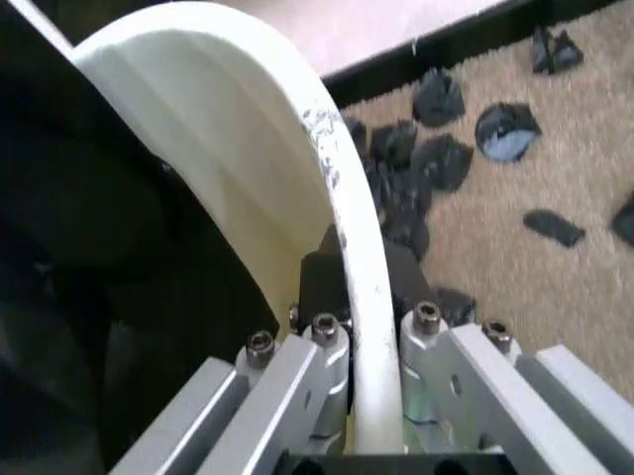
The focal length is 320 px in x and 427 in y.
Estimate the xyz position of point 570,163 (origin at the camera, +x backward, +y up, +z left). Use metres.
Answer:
(-0.364, 0.065, -0.290)

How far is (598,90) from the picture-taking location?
37.6cm

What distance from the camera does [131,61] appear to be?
0.17 meters

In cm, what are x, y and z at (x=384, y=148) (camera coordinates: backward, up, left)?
(-45.1, 9.5, -9.8)

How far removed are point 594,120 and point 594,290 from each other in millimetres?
154

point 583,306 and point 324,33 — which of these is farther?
point 324,33

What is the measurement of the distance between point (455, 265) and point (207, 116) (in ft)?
0.99

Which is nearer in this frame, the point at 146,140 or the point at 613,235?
the point at 146,140

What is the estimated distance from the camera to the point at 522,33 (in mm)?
423

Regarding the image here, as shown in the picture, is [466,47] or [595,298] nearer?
[595,298]

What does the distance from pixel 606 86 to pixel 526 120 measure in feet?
0.28

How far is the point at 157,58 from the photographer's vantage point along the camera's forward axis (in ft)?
0.54

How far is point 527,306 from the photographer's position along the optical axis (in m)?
0.34

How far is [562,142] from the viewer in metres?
0.37

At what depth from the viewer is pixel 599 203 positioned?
34.2cm

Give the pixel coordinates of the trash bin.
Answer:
[249, 130]

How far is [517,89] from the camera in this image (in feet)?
1.35

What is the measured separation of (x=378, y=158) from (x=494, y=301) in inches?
7.82
